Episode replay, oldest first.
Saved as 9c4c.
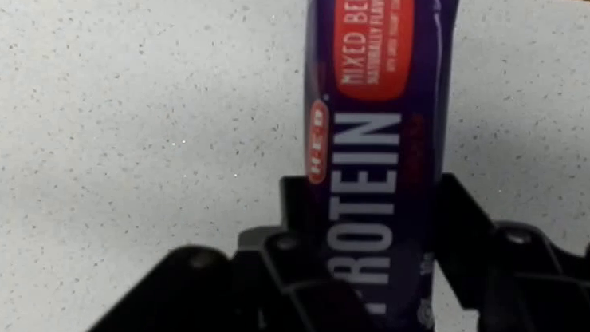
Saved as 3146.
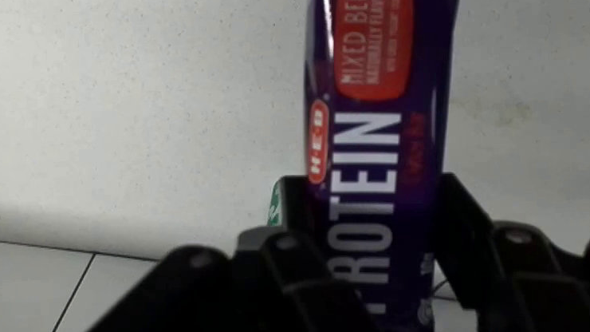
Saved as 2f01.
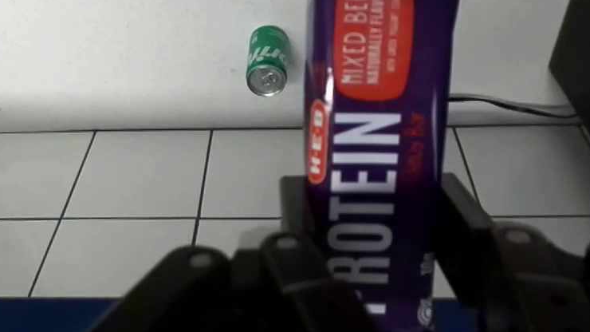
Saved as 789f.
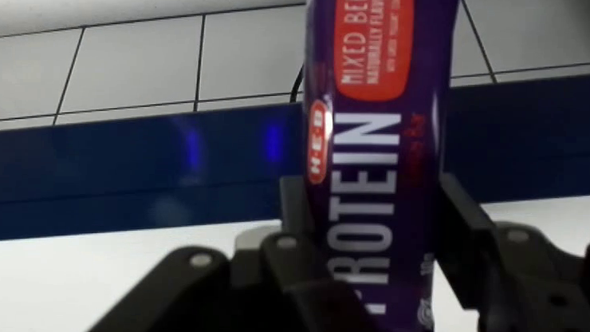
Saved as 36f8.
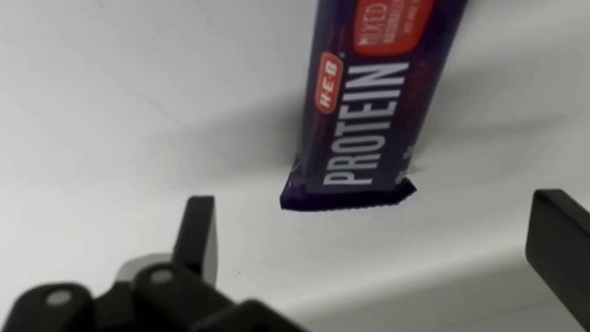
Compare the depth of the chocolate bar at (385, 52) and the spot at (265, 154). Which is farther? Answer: spot at (265, 154)
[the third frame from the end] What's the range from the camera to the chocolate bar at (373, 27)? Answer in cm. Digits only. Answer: 13.9
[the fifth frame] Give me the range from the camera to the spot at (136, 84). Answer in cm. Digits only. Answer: 16.8
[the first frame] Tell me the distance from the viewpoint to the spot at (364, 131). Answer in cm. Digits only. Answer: 14.5
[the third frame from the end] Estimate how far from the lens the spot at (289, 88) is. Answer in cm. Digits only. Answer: 93.1
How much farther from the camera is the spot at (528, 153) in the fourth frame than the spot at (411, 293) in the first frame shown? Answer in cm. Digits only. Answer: 11.3
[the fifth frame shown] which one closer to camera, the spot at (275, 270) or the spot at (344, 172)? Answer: spot at (344, 172)
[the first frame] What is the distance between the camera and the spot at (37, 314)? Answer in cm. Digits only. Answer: 43.4
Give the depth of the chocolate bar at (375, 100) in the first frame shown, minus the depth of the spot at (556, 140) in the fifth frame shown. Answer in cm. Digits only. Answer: -8.6
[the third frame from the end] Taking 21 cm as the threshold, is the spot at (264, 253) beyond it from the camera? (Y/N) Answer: N
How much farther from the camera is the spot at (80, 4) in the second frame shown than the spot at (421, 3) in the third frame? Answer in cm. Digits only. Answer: 56.7
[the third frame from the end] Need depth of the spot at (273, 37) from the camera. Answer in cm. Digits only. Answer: 83.1
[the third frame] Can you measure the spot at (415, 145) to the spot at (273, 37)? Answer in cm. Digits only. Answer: 71.0
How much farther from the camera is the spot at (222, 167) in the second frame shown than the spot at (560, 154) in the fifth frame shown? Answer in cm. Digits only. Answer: 58.9
